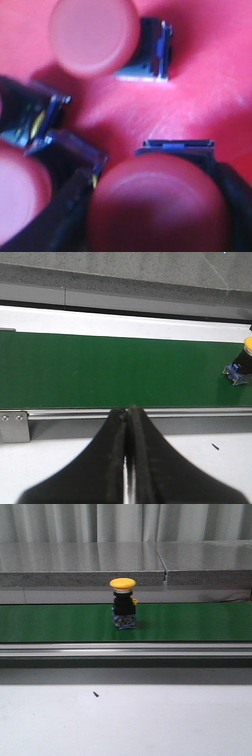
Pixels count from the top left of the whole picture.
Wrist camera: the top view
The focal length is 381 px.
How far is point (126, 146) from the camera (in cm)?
22.2
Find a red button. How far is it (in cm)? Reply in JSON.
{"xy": [157, 228], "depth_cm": 8.6}
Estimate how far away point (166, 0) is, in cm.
22.2
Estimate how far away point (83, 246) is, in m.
0.092
